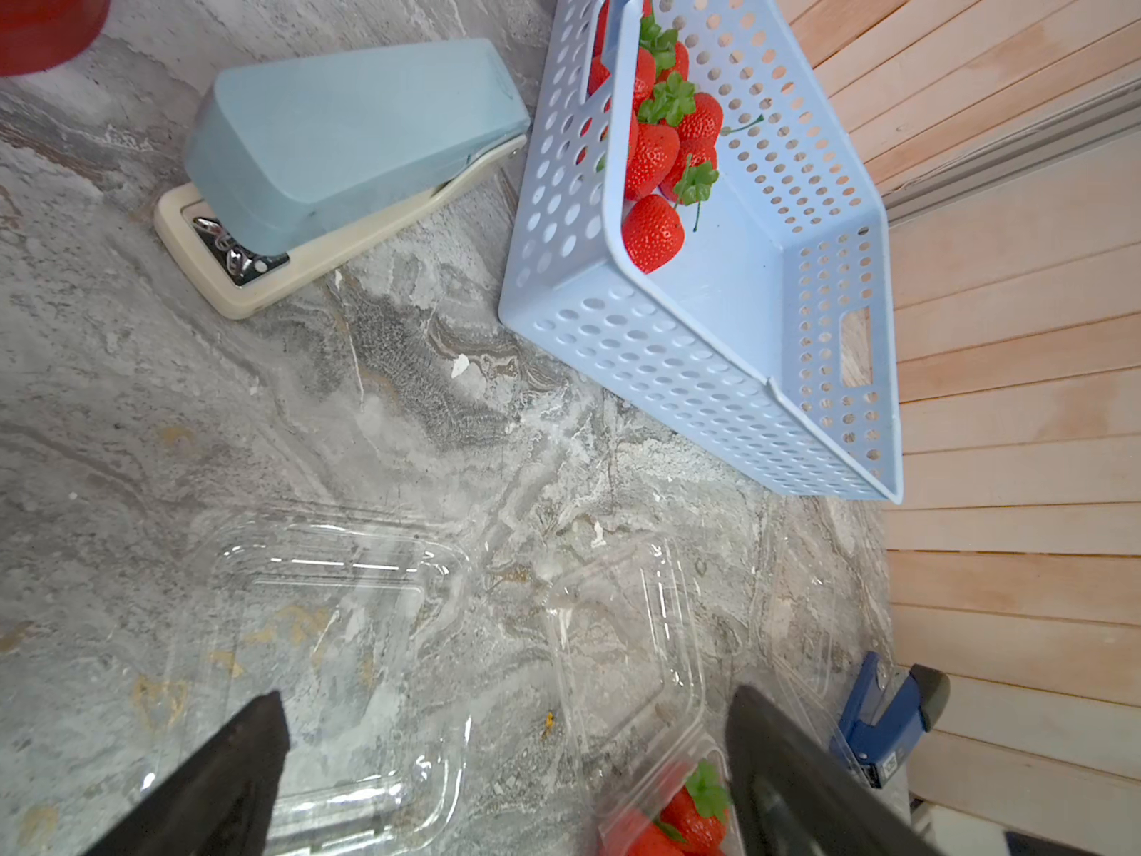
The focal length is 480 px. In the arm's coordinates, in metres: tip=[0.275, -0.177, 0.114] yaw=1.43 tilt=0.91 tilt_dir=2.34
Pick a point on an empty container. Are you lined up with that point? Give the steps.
Empty container: pixel (336, 563)
Spot straight below the gripper: (331, 634)
Error right in the picture ≈ 0.000 m
Error up in the picture ≈ 0.023 m
Picture right, in the arm's axes = (cos(yaw), sin(yaw)) = (cos(1.43), sin(1.43)) = (0.140, 0.990)
Picture up, in the arm's axes = (-sin(yaw), cos(yaw)) = (-0.990, 0.140)
Move = error right · picture right + error up · picture up = 0.000 · (0.140, 0.990) + 0.023 · (-0.990, 0.140) = (-0.023, 0.003) m
Target = tip + move = (0.275, -0.177) + (-0.023, 0.003) = (0.252, -0.174) m
Distance to move = √((-0.023)² + 0.003²) = 0.023 m
Lined up (within 0.02 m)? 0.023 ≥ 0.02, so no
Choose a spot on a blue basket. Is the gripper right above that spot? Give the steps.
Blue basket: pixel (683, 355)
Spot straight below the gripper: (331, 634)
Error right in the picture ≈ 0.134 m
Error up in the picture ≈ 0.110 m
Picture right, in the arm's axes = (cos(yaw), sin(yaw)) = (cos(1.43), sin(1.43)) = (0.140, 0.990)
Picture up, in the arm's axes = (-sin(yaw), cos(yaw)) = (-0.990, 0.140)
Move = error right · picture right + error up · picture up = 0.134 · (0.140, 0.990) + 0.110 · (-0.990, 0.140) = (-0.090, 0.148) m
Target = tip + move = (0.275, -0.177) + (-0.090, 0.148) = (0.185, -0.029) m
Distance to move = √((-0.090)² + 0.148²) = 0.173 m
Lined up (within 0.02 m)? 0.173 ≥ 0.02, so no
